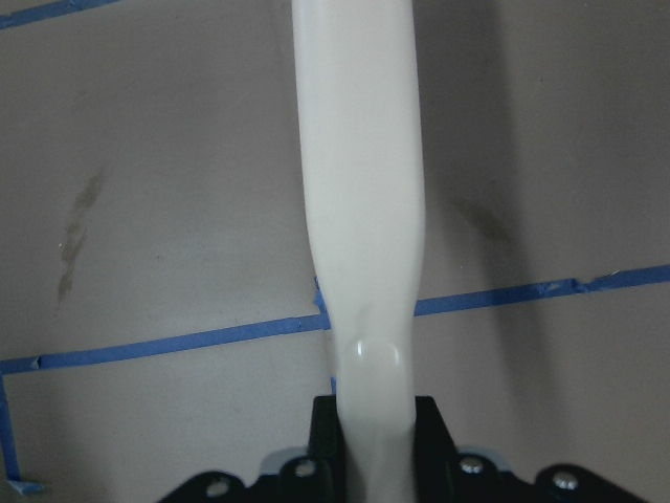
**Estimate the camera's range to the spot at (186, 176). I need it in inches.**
Around 12.6 in.

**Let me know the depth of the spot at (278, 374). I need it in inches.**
Around 12.5 in.

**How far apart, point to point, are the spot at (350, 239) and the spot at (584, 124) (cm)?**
Roughly 22.0 cm in a straight line.

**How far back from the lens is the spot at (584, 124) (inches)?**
Roughly 11.6 in.

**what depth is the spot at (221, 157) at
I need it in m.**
Depth: 0.317 m.

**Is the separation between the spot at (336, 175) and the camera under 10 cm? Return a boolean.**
false

